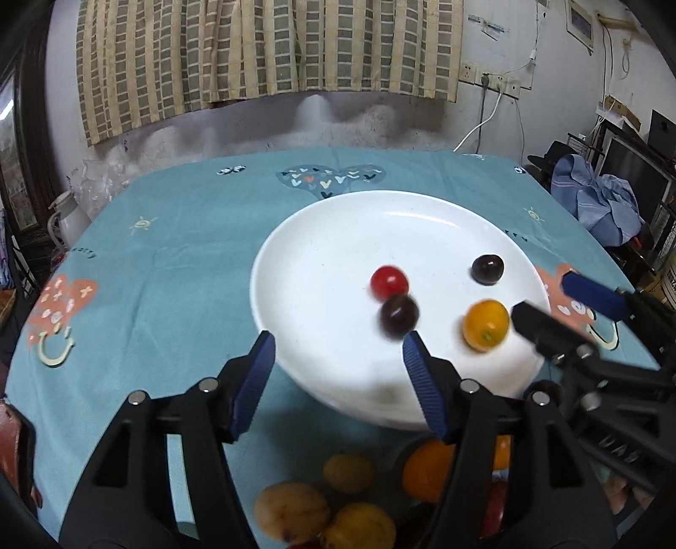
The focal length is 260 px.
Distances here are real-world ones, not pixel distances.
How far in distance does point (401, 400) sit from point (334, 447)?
0.052 m

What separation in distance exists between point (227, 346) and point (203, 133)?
0.935m

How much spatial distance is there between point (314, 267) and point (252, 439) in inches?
6.07

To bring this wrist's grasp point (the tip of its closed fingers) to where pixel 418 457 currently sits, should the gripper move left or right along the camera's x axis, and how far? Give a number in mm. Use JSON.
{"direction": "right", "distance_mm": 41}

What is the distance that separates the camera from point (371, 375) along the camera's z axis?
163 millimetres

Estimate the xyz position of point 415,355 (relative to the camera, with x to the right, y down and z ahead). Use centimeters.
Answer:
(3.2, 3.6, 10.0)

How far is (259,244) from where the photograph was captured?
0.263 m

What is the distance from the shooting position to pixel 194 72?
52.3 cm

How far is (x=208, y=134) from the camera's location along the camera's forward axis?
2.615 ft

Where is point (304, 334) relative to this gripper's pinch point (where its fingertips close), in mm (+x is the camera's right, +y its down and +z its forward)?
(-24, 13, 50)

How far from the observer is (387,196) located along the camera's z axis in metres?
0.288

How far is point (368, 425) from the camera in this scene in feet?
0.462

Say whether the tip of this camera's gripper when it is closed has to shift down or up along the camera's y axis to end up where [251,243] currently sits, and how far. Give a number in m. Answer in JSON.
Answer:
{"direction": "up", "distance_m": 0.061}

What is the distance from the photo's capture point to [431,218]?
0.914 feet

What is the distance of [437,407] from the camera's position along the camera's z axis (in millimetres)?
71

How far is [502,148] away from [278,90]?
0.956m

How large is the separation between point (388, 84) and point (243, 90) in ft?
1.468

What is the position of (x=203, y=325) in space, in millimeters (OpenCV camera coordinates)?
(-111, 48, 190)

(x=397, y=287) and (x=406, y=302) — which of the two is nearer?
(x=406, y=302)

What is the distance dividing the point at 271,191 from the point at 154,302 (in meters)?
0.211

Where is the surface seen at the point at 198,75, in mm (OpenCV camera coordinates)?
(-415, -572, 528)

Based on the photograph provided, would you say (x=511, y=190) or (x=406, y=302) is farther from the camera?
(x=511, y=190)

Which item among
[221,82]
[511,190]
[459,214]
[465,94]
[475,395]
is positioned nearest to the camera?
[475,395]

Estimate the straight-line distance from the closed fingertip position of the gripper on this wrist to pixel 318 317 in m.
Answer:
0.068

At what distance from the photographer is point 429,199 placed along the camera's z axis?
281mm

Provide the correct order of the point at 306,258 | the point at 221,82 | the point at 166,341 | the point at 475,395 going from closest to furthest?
the point at 475,395 < the point at 166,341 < the point at 306,258 < the point at 221,82

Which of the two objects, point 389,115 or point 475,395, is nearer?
point 475,395
